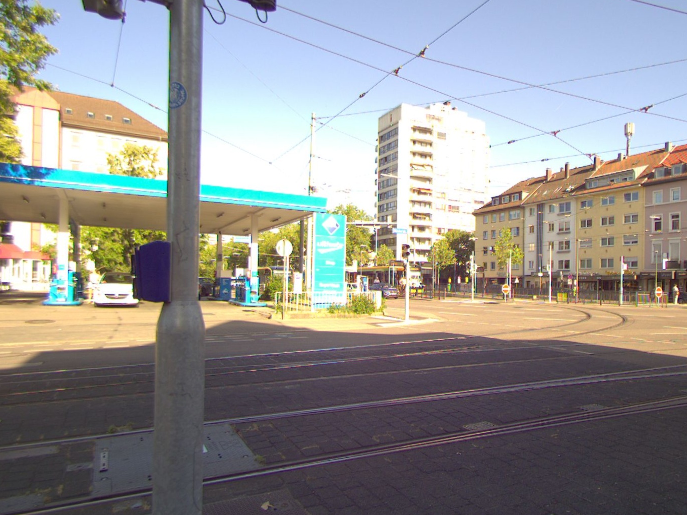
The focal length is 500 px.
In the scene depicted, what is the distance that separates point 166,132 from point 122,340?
38.5 feet

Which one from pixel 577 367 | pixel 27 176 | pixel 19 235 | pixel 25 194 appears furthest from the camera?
pixel 19 235

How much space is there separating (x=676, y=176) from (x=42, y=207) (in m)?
62.3

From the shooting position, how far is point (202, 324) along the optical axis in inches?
604

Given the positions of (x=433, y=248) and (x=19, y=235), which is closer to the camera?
(x=19, y=235)

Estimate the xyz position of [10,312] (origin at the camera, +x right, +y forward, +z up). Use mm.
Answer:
(-10622, 17197, -1725)

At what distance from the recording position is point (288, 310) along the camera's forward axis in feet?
59.9

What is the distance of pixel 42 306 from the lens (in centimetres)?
1943

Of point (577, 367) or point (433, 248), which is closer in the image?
point (577, 367)

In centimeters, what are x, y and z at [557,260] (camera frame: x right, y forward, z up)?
(3284, 7328, -36)

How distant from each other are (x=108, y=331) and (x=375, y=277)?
141ft

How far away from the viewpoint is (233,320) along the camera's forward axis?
53.7 feet

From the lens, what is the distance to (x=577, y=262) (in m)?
68.9

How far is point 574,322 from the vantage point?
51.9ft

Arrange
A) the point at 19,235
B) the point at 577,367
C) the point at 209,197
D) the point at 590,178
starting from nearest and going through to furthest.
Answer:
the point at 577,367
the point at 209,197
the point at 19,235
the point at 590,178

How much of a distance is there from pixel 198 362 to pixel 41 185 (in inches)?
670

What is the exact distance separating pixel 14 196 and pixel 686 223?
207ft

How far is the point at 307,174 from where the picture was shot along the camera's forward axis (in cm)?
3311

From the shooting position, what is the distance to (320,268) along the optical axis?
19948 mm

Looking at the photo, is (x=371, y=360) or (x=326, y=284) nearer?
(x=371, y=360)

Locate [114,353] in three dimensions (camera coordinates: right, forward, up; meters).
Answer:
(-4.02, 9.23, -1.65)

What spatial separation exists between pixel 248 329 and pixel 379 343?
560cm

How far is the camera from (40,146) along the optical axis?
52450mm
